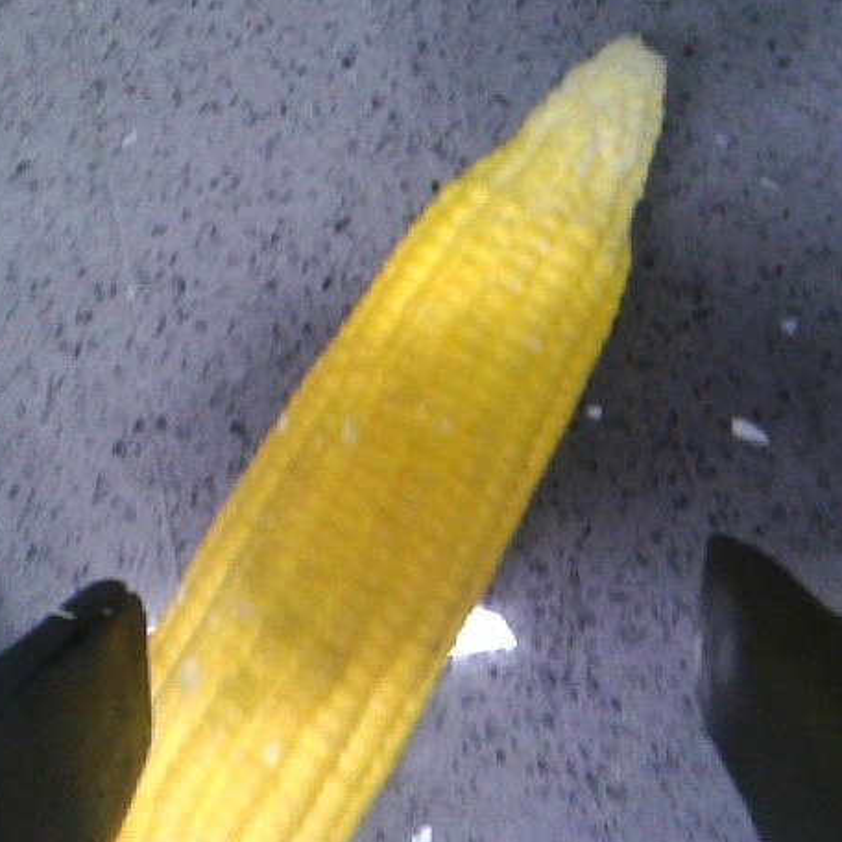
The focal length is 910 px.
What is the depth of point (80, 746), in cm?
9.6
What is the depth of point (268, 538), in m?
0.154
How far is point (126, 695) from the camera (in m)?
0.107
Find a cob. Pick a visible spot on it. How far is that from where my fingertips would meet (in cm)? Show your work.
Where the fingertips would meet: at (434, 641), depth ≈ 11.7 cm
Cob: at (408, 468), depth ≈ 15.1 cm
Ahead = object depth - fingertip depth = 15.1 - 11.7 = 3.4 cm
Right of the fingertips ≈ -0.3 cm
Down from the fingertips ≈ -1.9 cm
Distance = sqrt(ahead^2 + right^2 + down^2) = sqrt(3.4^2 + (-0.3)^2 + (-1.9)^2) = 3.9 cm
